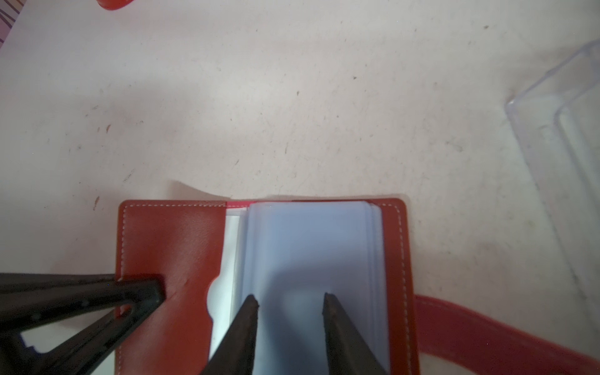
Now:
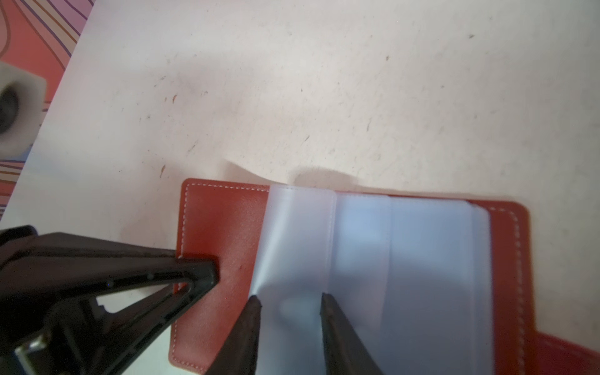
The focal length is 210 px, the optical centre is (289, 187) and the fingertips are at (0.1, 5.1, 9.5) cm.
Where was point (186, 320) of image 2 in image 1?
[131, 344]
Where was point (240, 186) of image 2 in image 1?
[182, 203]
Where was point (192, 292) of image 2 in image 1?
[136, 314]
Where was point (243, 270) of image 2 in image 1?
[190, 284]
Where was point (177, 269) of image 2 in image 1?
[116, 293]
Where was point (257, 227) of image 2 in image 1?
[201, 242]
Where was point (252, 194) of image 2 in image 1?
[195, 210]
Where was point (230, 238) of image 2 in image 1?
[175, 255]
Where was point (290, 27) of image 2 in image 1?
[219, 64]
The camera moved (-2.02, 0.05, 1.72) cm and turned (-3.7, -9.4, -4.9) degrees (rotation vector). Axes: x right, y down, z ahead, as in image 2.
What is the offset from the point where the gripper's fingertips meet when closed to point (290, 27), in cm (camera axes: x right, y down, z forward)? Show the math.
Same point in image 1: (219, 64)
Lens distortion: small
With the camera's turn undone = (219, 64) rotated by (3.7, 9.4, 4.9) degrees = (265, 46)
Disparity in x = 265 − 290 = -25 px
Pixels from centre = 265 − 289 = -24 px
Depth = (focal length × move right − pixels from centre × move ahead) / disparity = (210 × (-2.02) − (-24) × 1.72) / (-25) = (-424.2 − (-41.28)) / (-25) = -382.92 / (-25) = 15.3 cm
Right of the camera ≈ 0.1 cm
Down from the camera ≈ -10.9 cm
Offset = (right, down, depth) − fingertips = (0.1, -10.9, 15.3) − (0.1, 5.1, 9.5) = (0.0, -16.0, 5.8) cm
Would the fingertips close on that exact spot? no
